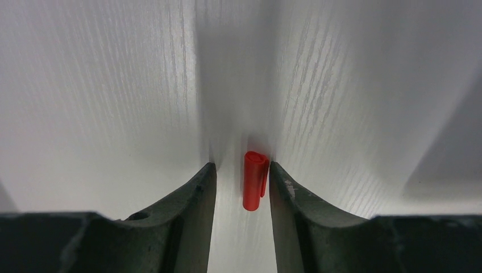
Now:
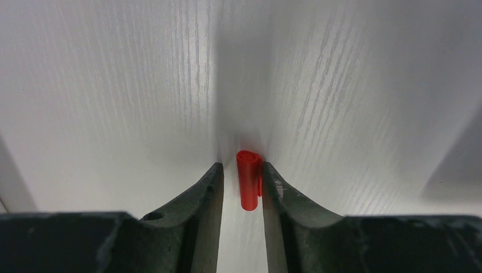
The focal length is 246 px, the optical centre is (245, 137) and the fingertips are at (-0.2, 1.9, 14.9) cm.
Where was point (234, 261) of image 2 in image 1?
[229, 260]
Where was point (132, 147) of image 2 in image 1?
[119, 149]
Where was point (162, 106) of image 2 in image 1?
[146, 106]
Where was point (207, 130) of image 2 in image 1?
[197, 129]
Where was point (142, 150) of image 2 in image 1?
[129, 152]
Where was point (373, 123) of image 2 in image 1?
[352, 127]
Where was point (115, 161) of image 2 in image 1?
[100, 164]
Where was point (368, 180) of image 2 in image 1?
[349, 181]
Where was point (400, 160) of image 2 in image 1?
[380, 162]
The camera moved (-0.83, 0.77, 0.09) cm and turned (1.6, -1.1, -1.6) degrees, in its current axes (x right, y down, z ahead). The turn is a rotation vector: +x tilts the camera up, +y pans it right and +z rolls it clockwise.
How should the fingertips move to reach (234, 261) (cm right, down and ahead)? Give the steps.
Match in image 1: (229, 260)
Lens distortion: small
Corrected for the turn = (229, 260) rotated by (-1.6, 1.1, 1.6) degrees = (230, 268)
Shift in y = 268 - 261 = 7 px, too small to triangulate
Depth by eye ≈ 20.2 cm
Right of the camera = (x - centre x) · depth / focal length = (234 - 245) · 20.2 / 246 = -0.9 cm
Down from the camera = (y - centre y) · depth / focal length = (261 - 137) · 20.2 / 246 = 10.2 cm
Offset = (right, down, depth) - fingertips = (-0.9, 10.2, 20.2) - (-0.2, 1.9, 14.9) = (-0.7, 8.3, 5.3) cm
Would closing now pinch that exact spot? no
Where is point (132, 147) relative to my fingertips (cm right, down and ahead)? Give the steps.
Match in image 1: (119, 149)
Lens distortion: small
Corrected for the turn = (119, 149) rotated by (-1.6, 1.1, 1.6) degrees = (124, 152)
Shift in x = 124 - 132 = -8 px, too small to triangulate
Depth by eye ≈ 14.5 cm
Right of the camera = (x - centre x) · depth / focal length = (132 - 245) · 14.5 / 246 = -6.7 cm
Down from the camera = (y - centre y) · depth / focal length = (147 - 137) · 14.5 / 246 = 0.6 cm
Offset = (right, down, depth) - fingertips = (-6.7, 0.6, 14.5) - (-0.2, 1.9, 14.9) = (-6.5, -1.3, -0.4) cm
Would closing now pinch that exact spot? no
